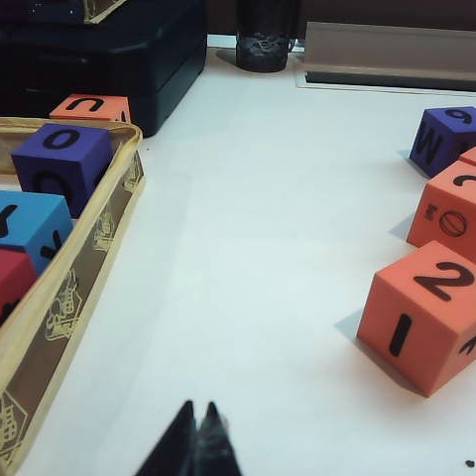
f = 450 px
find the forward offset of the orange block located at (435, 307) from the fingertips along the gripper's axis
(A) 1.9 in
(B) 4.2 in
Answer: B
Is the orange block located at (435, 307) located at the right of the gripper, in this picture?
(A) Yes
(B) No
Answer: A
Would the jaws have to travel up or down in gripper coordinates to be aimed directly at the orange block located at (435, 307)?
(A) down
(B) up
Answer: A
